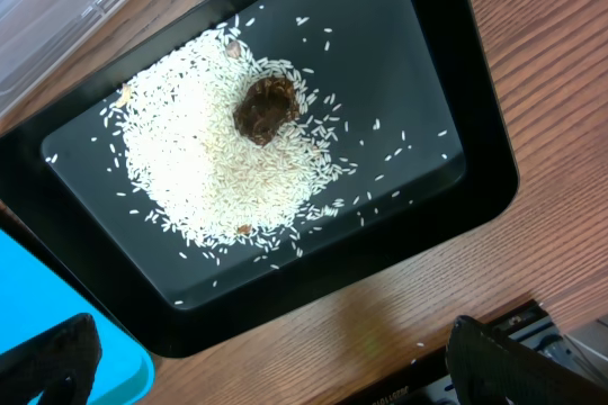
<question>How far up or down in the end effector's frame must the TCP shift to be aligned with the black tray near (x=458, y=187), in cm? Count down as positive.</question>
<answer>2.6</answer>
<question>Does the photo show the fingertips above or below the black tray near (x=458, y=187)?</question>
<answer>below</answer>
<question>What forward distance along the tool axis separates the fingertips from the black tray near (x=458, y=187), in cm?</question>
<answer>16.5</answer>
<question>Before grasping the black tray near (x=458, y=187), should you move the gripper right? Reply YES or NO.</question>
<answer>YES</answer>
